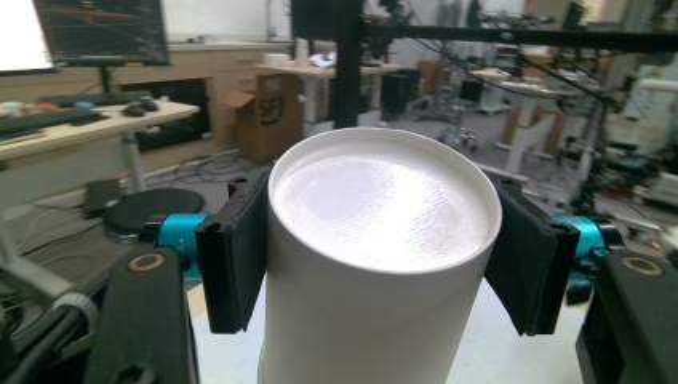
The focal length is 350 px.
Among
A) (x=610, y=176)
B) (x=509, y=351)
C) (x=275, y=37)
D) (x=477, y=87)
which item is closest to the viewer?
(x=509, y=351)

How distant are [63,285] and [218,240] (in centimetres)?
157.8

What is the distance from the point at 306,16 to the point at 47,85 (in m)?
1.589

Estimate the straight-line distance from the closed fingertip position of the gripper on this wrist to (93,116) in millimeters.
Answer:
1584

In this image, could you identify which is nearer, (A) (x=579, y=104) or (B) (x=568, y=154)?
(A) (x=579, y=104)

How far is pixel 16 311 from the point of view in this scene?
122.7 cm

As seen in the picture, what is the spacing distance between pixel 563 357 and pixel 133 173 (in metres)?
1.889

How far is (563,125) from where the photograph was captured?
2987mm

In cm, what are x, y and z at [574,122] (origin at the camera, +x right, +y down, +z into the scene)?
(210.9, -62.3, 308.7)

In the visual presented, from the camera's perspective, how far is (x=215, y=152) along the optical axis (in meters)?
2.834

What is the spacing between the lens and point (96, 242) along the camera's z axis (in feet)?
5.535

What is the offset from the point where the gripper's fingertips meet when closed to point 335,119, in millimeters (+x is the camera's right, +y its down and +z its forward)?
(-28, -311, 1340)

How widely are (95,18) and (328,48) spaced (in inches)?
63.21

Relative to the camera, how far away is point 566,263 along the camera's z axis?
74 mm

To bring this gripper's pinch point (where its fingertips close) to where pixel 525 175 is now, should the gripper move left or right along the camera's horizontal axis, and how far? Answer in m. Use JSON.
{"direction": "right", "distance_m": 1.365}

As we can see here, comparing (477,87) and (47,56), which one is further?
(477,87)

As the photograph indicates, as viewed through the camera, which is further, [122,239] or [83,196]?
[83,196]

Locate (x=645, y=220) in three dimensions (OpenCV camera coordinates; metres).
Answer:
(1.792, 0.164, 2.018)

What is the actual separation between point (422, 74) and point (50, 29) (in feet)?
13.918

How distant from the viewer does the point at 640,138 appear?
3.035 meters

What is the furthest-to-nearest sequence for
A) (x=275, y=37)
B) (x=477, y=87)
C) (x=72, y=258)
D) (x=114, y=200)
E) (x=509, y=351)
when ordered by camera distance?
(x=477, y=87), (x=275, y=37), (x=114, y=200), (x=72, y=258), (x=509, y=351)

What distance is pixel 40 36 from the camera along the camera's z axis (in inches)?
52.01

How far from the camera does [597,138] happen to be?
146.8 centimetres

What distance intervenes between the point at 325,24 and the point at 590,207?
198.0cm

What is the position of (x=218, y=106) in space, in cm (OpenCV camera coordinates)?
(-95.8, -67.7, 274.1)

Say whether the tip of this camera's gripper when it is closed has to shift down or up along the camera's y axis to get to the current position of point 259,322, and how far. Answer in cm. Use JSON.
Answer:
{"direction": "down", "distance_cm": 16.3}

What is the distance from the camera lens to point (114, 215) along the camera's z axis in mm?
1095
